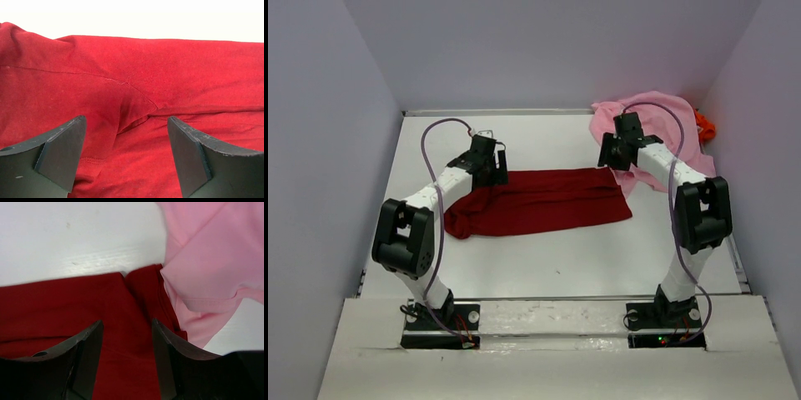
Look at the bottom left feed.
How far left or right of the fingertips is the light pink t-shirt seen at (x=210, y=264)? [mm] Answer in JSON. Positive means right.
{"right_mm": 94}

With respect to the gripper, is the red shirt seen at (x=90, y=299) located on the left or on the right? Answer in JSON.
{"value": "left"}

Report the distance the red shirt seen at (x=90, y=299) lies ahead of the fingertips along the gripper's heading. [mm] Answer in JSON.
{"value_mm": 71}

